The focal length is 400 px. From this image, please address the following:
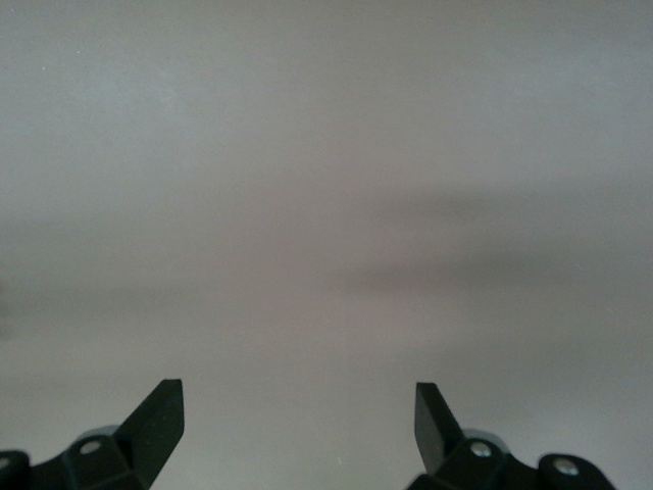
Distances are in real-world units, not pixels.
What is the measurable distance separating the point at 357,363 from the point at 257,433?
0.179 m

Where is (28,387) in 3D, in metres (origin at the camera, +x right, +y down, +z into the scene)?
(-0.411, 0.192, 0.534)

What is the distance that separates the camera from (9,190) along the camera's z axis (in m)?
0.465

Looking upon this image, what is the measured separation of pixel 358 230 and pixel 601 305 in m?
0.339

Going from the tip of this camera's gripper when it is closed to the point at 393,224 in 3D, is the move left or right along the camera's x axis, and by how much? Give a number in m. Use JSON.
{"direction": "right", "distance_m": 0.089}

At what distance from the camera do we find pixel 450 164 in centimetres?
46.4

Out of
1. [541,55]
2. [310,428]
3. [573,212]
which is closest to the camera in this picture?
[541,55]

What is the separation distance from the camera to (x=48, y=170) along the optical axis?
459 mm

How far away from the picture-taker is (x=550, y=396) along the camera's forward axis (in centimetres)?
55.1

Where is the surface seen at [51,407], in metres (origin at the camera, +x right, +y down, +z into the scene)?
(-0.386, 0.224, 0.543)

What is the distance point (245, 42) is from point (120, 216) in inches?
9.87

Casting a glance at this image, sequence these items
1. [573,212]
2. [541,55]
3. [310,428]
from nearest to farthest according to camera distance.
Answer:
[541,55]
[573,212]
[310,428]

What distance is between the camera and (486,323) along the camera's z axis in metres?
0.519

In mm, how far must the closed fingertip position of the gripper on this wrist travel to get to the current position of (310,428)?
443

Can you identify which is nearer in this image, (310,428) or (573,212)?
(573,212)

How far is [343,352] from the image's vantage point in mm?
528

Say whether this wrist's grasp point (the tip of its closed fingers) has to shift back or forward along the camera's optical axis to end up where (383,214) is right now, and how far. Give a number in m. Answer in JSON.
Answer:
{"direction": "forward", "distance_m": 0.315}

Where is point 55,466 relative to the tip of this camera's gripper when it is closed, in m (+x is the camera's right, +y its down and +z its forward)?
(-0.060, -0.003, -0.062)

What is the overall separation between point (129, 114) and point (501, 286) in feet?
1.624

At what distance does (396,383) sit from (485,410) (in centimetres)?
13.7

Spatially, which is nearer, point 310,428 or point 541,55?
point 541,55

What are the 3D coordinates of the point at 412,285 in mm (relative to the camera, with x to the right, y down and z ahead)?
(106, 49, 503)

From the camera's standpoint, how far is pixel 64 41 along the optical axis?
424 millimetres

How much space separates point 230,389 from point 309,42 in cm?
44.8

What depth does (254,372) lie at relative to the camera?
0.534m

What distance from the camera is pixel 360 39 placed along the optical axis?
427 millimetres
